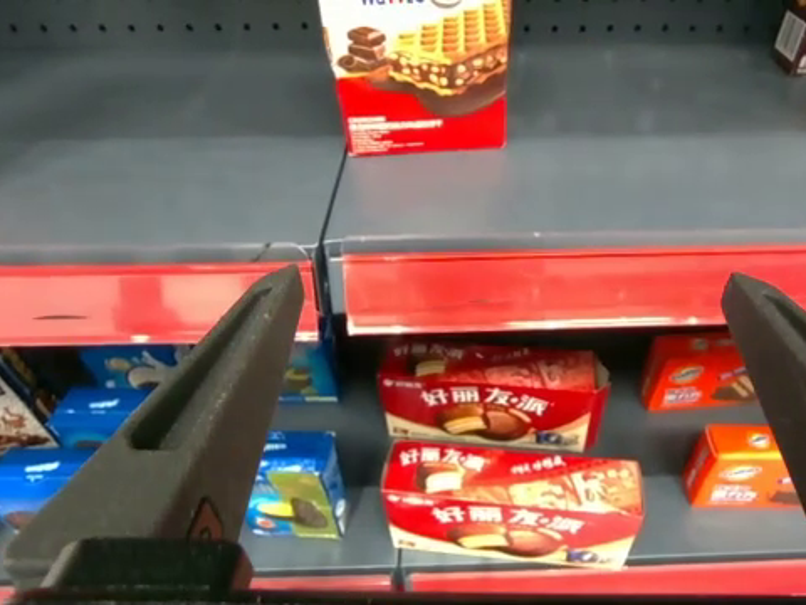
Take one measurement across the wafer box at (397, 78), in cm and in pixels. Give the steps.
Real size ≈ 9.0 cm
Edges: (334, 78), (506, 78)
Apparent size = 506 − 334 = 172 px
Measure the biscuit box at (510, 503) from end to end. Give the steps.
Real size ≈ 21.8 cm
Edges: (383, 492), (642, 516)
Apparent size = √((642 − 383)² + (516 − 492)²) = 260 px
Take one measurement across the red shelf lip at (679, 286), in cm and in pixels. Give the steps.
Real size ≈ 3.8 cm
Edges: (679, 248), (681, 325)
Apparent size = √((681 − 679)² + (325 − 248)²) = 77 px
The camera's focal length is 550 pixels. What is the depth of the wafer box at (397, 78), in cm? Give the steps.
Depth = focal length × real size / apparent size = 550 × 9.0 / 172 = 28.8 cm
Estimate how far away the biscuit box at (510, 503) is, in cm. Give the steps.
Depth = focal length × real size / apparent size = 550 × 21.8 / 260 = 46.1 cm
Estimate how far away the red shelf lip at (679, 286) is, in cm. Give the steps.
Depth = focal length × real size / apparent size = 550 × 3.8 / 77 = 27.1 cm
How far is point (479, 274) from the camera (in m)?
0.257
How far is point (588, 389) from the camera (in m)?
0.550
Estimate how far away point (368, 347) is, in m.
0.692
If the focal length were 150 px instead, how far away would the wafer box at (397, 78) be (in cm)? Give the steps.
Depth = focal length × real size / apparent size = 150 × 9.0 / 172 = 7.8 cm
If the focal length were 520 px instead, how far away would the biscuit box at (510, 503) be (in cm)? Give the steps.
Depth = focal length × real size / apparent size = 520 × 21.8 / 260 = 43.6 cm
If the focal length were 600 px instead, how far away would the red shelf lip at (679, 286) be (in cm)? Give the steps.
Depth = focal length × real size / apparent size = 600 × 3.8 / 77 = 29.6 cm
